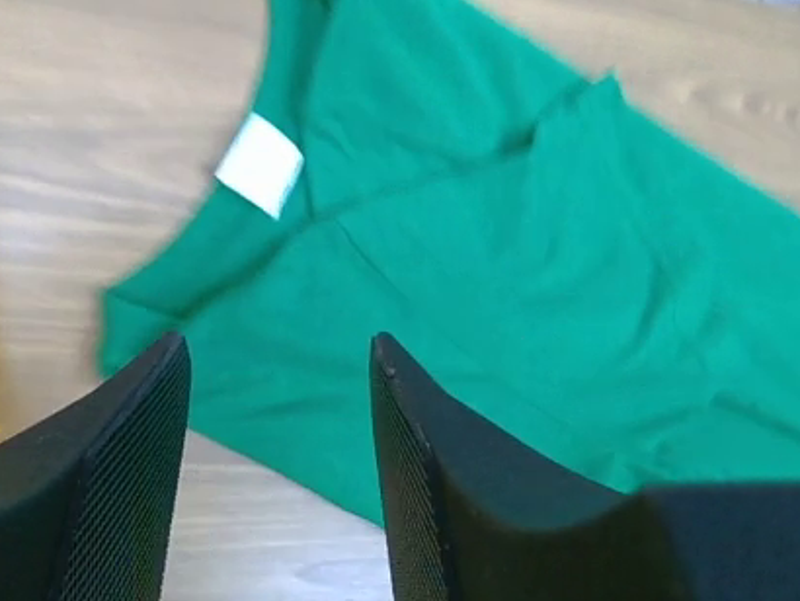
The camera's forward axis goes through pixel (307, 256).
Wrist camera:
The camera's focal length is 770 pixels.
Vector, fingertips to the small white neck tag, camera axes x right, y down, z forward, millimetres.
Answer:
(-14, -54, 172)
